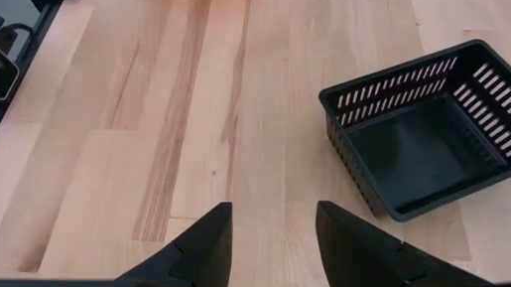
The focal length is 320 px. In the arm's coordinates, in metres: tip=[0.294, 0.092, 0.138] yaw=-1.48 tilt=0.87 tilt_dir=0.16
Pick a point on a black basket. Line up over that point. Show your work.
Black basket: at (443, 125)
Going straight down, the gripper lands at: (273, 278)
Gap right in the picture: about 0.156 m
Gap up in the picture: about 0.127 m
Picture right, in the arm's axes = (cos(yaw), sin(yaw)) = (cos(-1.48), sin(-1.48)) = (0.091, -0.996)
Picture up, in the arm's axes = (-sin(yaw), cos(yaw)) = (0.996, 0.091)
Move = gap right * picture right + gap up * picture up = 0.156 * (0.091, -0.996) + 0.127 * (0.996, 0.091) = (0.141, -0.144) m
New position = tip + move = (0.294, 0.092) + (0.141, -0.144) = (0.435, -0.052) m
Length of the move = sqrt(0.141^2 + (-0.144)^2) = 0.202 m
Lined up before moving (within 0.02 m)? 0.202 >= 0.02, so no
